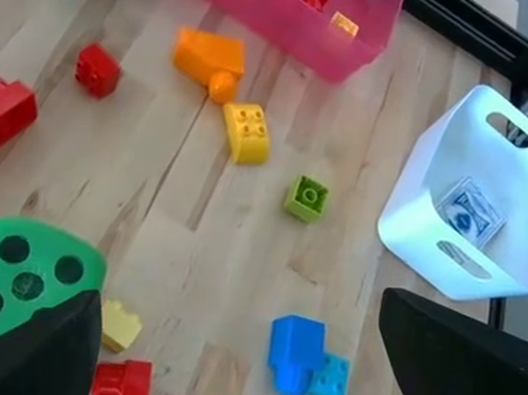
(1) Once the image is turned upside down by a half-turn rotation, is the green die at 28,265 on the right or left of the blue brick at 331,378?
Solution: Right.
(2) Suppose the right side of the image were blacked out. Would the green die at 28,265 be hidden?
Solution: No.
